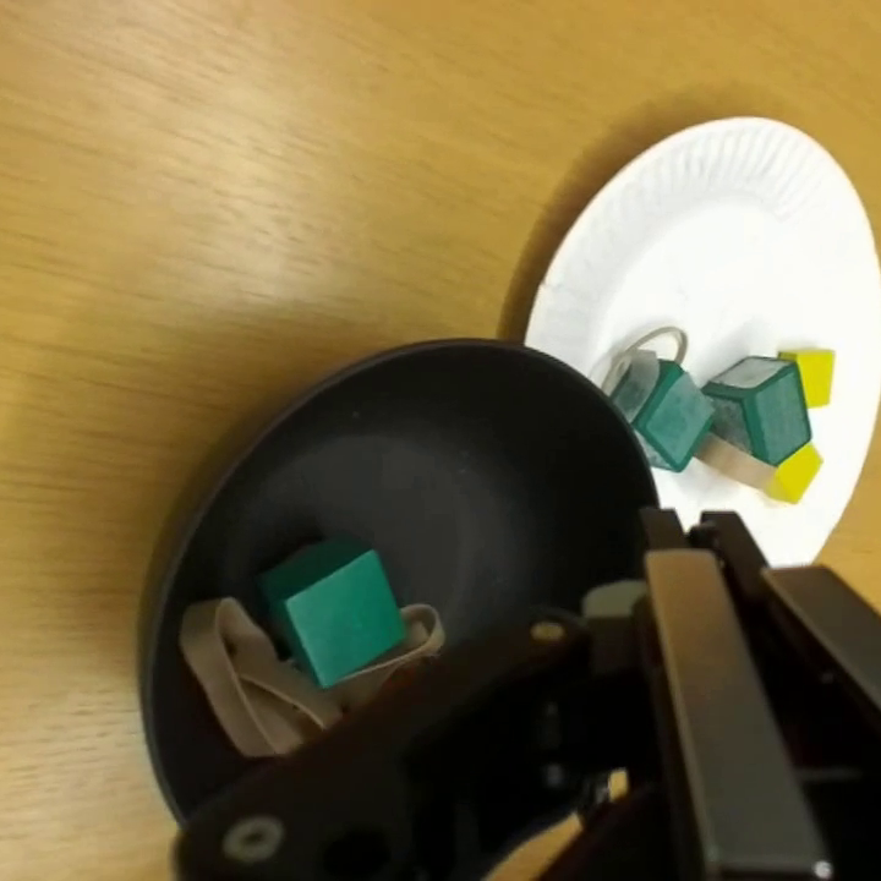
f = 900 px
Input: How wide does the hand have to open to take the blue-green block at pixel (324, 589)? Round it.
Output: About 3 centimeters, judging by the image.
